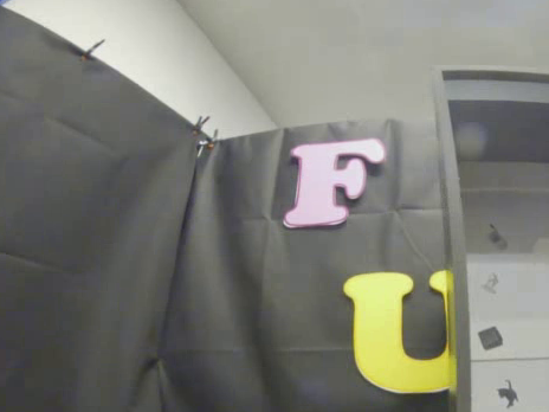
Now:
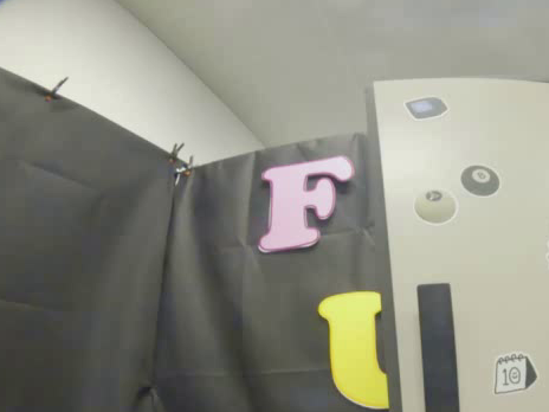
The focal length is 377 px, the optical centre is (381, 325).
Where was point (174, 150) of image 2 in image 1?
[199, 123]
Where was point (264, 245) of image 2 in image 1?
[289, 220]
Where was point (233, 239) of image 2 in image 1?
[257, 213]
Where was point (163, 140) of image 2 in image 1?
[189, 112]
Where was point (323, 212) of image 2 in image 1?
[353, 192]
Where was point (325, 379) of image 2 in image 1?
[347, 360]
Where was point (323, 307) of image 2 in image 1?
[349, 286]
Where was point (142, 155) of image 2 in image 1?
[168, 124]
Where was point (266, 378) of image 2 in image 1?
[283, 356]
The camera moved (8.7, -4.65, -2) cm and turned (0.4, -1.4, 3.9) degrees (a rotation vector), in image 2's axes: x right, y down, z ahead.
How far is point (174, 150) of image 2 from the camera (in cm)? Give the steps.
Match in image 1: (199, 123)
Lens distortion: too large to triangulate
Depth ~ 118.2 cm
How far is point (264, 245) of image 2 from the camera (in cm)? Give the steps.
Match in image 1: (289, 220)
Lens distortion: too large to triangulate
Depth ~ 105.5 cm
